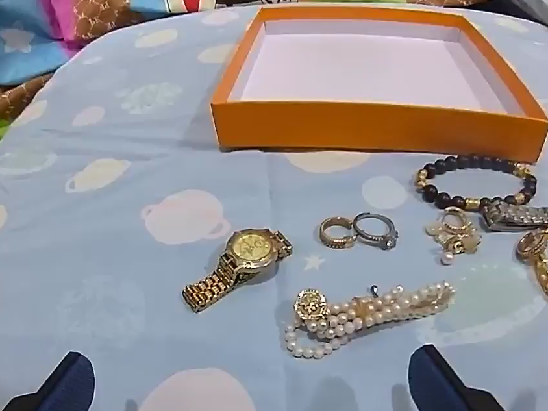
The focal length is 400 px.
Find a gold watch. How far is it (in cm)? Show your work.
Position in the image: (253, 249)
Endpoints: (182, 294), (279, 232)
Span in the image = sqrt((279 - 182)^2 + (294 - 232)^2) = 115 px
Real span: about 5.2 cm
Depth = focal length * real span / span in the image = 400 * 5.2 / 115 = 18.1 cm
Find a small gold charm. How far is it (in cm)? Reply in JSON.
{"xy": [459, 237], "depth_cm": 17.3}
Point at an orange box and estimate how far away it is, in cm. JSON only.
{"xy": [314, 76], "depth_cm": 29.7}
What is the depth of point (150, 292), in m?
0.18
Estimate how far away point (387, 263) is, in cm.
17.4
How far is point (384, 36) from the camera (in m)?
0.34
